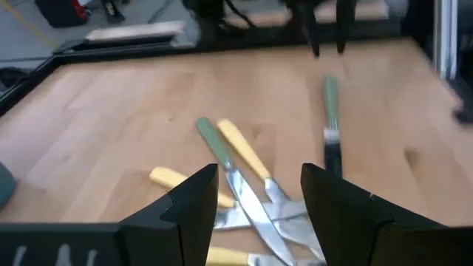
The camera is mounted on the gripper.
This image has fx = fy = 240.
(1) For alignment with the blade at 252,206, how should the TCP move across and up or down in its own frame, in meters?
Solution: right by 0.003, then down by 0.089
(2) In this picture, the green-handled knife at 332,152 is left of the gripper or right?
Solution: right
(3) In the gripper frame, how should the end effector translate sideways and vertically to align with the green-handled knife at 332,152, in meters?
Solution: right by 0.096, then down by 0.055
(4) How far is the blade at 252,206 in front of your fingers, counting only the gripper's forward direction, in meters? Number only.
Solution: 0.099
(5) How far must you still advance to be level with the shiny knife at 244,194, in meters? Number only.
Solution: 0.111
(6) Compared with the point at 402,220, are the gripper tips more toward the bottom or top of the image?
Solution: top
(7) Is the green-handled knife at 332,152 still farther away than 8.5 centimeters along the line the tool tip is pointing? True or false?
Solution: true
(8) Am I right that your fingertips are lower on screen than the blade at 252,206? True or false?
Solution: false
